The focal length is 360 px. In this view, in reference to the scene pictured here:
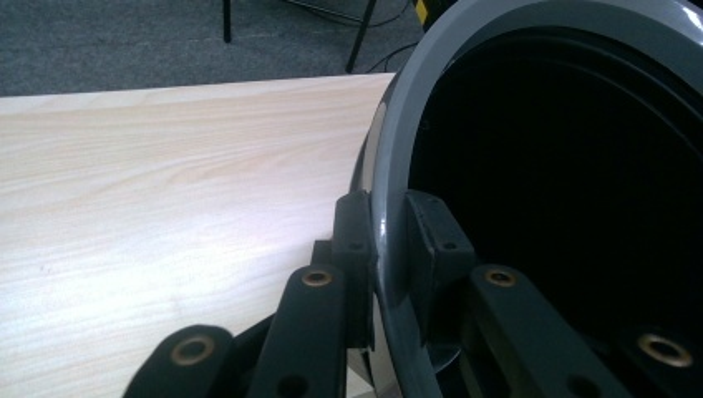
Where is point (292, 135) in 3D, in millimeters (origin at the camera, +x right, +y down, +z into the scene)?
(-71, -77, 432)

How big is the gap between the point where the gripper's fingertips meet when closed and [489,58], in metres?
0.122

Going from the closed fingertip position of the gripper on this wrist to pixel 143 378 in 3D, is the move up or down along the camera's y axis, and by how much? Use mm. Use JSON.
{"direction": "down", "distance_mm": 18}

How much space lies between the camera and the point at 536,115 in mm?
205

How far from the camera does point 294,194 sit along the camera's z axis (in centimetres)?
41.1

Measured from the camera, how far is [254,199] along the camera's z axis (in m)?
0.397

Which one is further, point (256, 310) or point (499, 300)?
point (256, 310)

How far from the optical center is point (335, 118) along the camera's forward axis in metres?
0.456

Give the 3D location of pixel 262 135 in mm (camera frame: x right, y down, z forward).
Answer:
(-105, -75, 422)

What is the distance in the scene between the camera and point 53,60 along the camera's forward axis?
3.385 ft

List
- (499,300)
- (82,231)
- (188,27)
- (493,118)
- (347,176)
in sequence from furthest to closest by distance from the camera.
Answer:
(188,27) > (347,176) > (82,231) > (493,118) > (499,300)

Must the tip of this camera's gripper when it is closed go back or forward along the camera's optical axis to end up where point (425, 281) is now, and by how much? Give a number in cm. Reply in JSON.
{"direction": "back", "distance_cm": 3.4}

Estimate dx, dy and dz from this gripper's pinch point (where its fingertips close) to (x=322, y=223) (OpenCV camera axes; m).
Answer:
(-0.043, 0.020, 0.296)

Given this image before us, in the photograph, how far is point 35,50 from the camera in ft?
3.373

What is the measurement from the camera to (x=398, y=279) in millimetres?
92

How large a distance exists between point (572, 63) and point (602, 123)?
0.040 m

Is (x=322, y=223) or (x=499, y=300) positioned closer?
(x=499, y=300)

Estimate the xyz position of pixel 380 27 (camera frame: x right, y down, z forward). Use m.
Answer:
(0.111, -0.672, 1.402)

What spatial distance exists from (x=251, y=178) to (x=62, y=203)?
0.589ft

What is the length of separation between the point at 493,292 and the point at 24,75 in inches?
54.19

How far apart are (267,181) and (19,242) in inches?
9.15

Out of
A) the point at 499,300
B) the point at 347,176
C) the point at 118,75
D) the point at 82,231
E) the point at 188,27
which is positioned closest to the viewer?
the point at 499,300

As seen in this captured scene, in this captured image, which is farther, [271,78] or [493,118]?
[271,78]

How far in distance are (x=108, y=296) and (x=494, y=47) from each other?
0.375m

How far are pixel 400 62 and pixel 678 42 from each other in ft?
4.225

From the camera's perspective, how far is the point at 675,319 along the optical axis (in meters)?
0.190

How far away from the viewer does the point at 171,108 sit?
1.320ft
